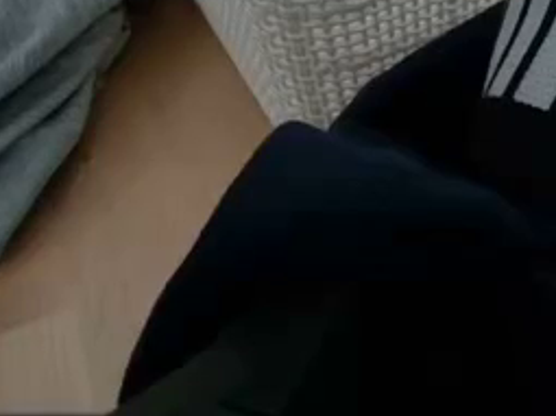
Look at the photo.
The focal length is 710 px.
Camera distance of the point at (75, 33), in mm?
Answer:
Depth: 268 mm.
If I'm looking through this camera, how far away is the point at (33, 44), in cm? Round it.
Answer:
Close to 25 cm.
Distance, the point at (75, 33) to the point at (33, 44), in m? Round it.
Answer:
Approximately 0.02 m.
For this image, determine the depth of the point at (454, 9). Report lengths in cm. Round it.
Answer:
The depth is 19 cm.
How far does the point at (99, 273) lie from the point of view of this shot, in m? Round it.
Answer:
Estimated at 0.23 m.
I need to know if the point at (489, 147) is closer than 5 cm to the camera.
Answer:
nope
